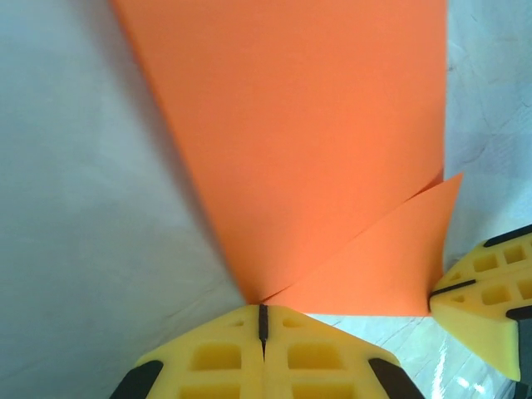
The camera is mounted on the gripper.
Horizontally, the orange sheet seen at x=302, y=105 is offset from the gripper to the right.
In the wrist view, the vertical jog that puts the tool tip in line with the orange sheet seen at x=302, y=105 is 5.7 cm up.
Counting only the direction the gripper points, the orange sheet seen at x=302, y=105 is ahead of the jaw tips by 2.0 cm.
